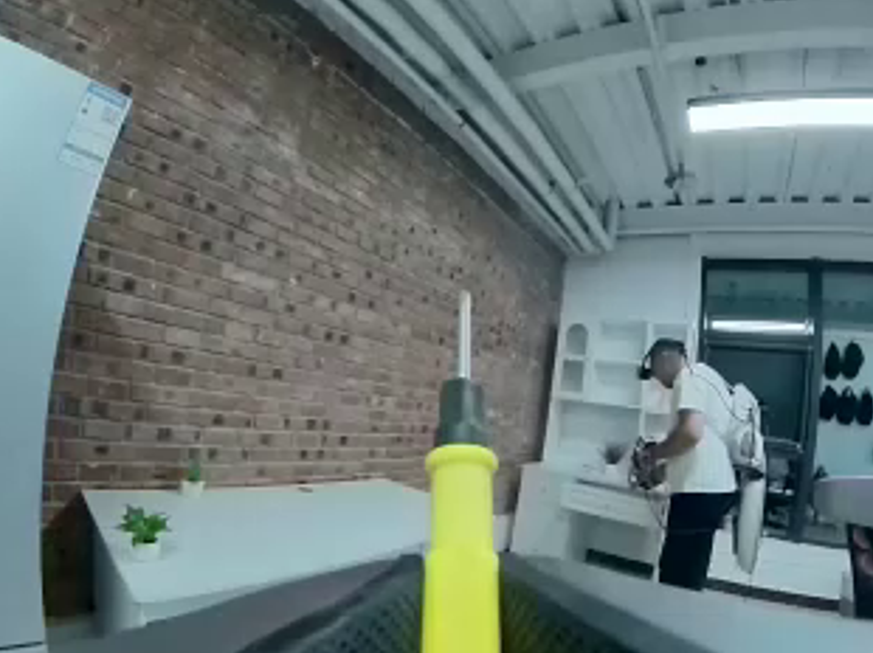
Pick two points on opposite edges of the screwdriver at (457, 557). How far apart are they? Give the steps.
True size ≈ 1.8 cm
Opposite edges: (426, 557), (497, 557)
Size in the image = 497 − 426 = 71 px
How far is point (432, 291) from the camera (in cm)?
206.7
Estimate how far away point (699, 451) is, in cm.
160.3
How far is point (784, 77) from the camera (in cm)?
150.5
